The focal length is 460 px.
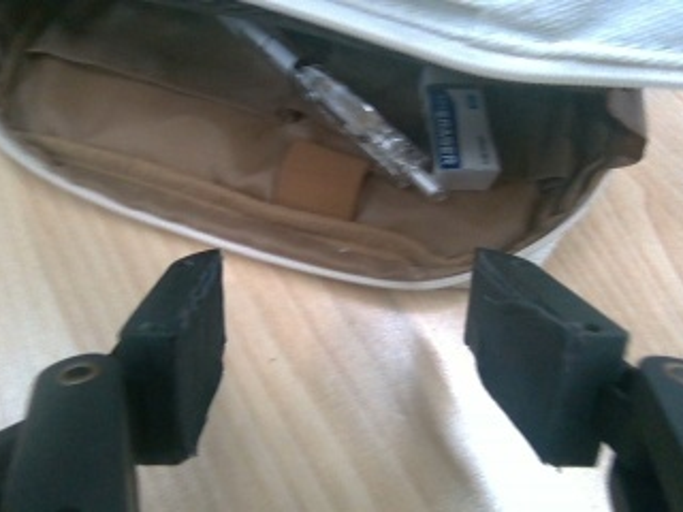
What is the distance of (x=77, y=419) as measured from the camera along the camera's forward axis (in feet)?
0.18

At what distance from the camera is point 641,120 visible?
130 millimetres

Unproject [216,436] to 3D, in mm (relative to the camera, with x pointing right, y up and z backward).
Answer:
(-34, -49, -124)

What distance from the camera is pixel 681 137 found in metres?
0.17

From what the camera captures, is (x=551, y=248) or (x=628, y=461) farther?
(x=551, y=248)

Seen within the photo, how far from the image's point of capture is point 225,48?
0.17 metres

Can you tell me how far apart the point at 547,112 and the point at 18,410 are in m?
0.18

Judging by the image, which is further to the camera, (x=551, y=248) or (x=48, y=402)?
(x=551, y=248)

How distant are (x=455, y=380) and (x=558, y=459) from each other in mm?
54

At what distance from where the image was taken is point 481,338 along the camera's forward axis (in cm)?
9.4

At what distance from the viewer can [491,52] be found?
89 millimetres

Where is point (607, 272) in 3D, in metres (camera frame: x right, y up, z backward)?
(0.079, -0.005, -0.144)

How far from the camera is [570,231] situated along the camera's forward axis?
0.15 metres

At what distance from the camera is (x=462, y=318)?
0.452ft

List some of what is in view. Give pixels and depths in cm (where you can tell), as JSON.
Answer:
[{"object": "clear pen", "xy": [346, 114]}, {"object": "case", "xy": [137, 124], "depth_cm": 15.8}, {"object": "white eraser", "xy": [459, 133], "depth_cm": 14.1}]

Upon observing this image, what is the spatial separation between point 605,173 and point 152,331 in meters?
0.13

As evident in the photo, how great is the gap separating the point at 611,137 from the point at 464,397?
8.4cm

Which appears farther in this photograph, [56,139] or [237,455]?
[56,139]
